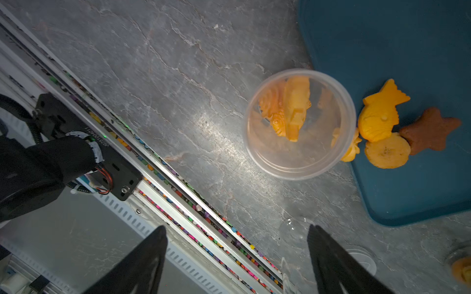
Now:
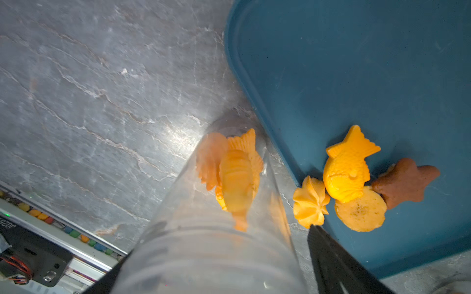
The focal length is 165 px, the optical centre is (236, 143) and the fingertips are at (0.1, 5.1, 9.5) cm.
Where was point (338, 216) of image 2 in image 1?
[367, 155]
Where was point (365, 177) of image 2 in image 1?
[394, 121]
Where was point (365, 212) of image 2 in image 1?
[391, 153]
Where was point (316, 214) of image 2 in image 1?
[349, 148]
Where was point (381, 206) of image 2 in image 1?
[406, 149]
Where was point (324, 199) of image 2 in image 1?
[357, 138]
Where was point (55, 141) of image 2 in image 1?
[154, 78]
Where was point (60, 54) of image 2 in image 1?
[175, 12]
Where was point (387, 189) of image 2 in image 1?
[413, 132]
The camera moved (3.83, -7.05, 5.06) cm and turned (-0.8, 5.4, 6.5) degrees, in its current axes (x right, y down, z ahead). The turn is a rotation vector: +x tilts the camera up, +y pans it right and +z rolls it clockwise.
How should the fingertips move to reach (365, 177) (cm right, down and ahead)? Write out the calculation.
In image 1: (394, 121)
Lens distortion: small
Without the rotation = (394, 121) rotated by (0.8, -5.4, -6.5) degrees = (364, 105)
Disparity in y = 105 - 177 = -72 px
Pixels from centre = 105 - 143 = -38 px
Depth = (focal length * move down - pixels from centre * move ahead) / disparity = (165 * (-7.05) - (-38) * 5.06) / (-72) = (-1163.25 - (-192.28)) / (-72) = -970.97 / (-72) = 13.5 cm
Right of the camera = (x - centre x) * depth / focal length = (365 - 236) * 13.5 / 165 = 10.6 cm
Down from the camera = (y - centre y) * depth / focal length = (177 - 143) * 13.5 / 165 = 2.8 cm
From the fingertips = (right, down, depth) - fingertips = (10.6, 2.8, 13.5) - (0.1, 5.1, 9.5) = (10.5, -2.3, 4.0) cm
Between the fingers? no
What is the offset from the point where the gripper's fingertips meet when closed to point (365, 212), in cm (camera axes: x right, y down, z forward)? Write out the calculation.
In image 1: (391, 153)
Lens distortion: small
Without the rotation = (391, 153) rotated by (0.8, -5.4, -6.5) degrees = (364, 135)
Disparity in y = 135 - 212 = -77 px
Pixels from centre = 135 - 143 = -8 px
Depth = (focal length * move down - pixels from centre * move ahead) / disparity = (165 * (-7.05) - (-8) * 5.06) / (-77) = (-1163.25 - (-40.48)) / (-77) = -1122.77 / (-77) = 14.6 cm
Right of the camera: about 11.4 cm
Down from the camera: about 5.7 cm
From the fingertips = (right, down, depth) - fingertips = (11.4, 5.7, 14.6) - (0.1, 5.1, 9.5) = (11.3, 0.6, 5.1) cm
Between the fingers? no
